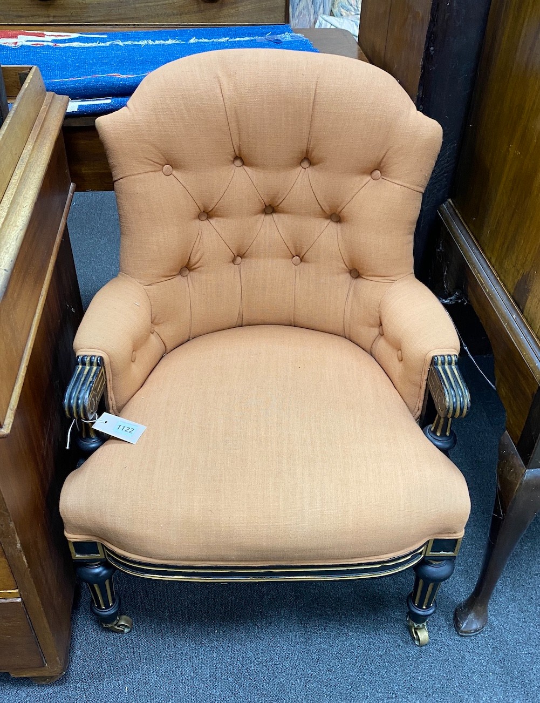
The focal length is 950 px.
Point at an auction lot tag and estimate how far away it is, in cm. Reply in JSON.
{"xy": [118, 427], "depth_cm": 137.7}
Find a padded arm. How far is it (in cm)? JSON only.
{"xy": [412, 338], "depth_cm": 142.9}
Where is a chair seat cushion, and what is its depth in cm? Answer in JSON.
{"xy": [265, 460], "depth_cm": 133.8}
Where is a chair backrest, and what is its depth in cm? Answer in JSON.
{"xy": [267, 190], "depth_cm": 152.6}
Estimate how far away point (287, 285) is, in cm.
158.7
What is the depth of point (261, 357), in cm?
152.0
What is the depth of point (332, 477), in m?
1.32
